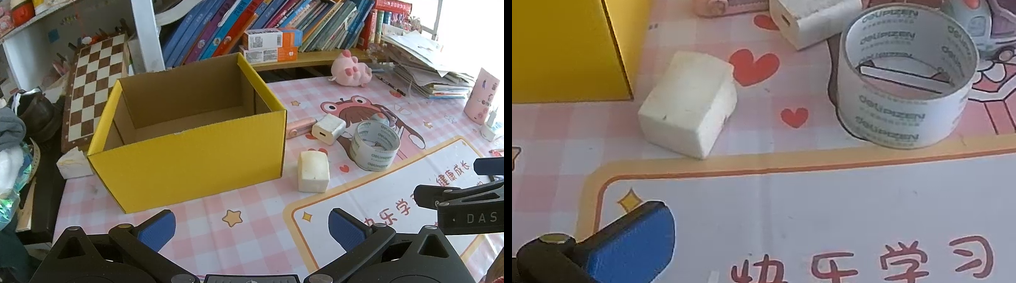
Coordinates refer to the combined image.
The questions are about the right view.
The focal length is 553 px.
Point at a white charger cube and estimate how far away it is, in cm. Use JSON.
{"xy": [814, 8], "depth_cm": 36.5}
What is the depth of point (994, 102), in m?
0.354
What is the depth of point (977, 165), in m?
0.319
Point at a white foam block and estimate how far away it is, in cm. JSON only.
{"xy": [688, 103], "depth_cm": 29.6}
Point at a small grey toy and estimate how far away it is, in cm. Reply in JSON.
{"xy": [980, 20], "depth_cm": 35.6}
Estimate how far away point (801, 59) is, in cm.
36.9
